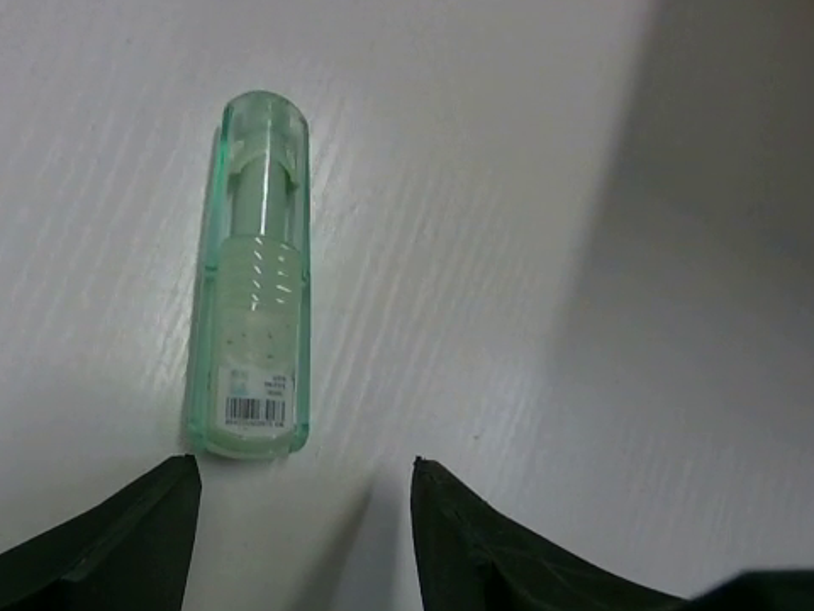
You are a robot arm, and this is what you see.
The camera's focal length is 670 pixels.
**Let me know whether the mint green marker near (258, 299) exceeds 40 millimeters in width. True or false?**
false

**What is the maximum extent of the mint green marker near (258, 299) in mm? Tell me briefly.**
Tip to tip, the mint green marker near (258, 299) measures about 88 millimeters.

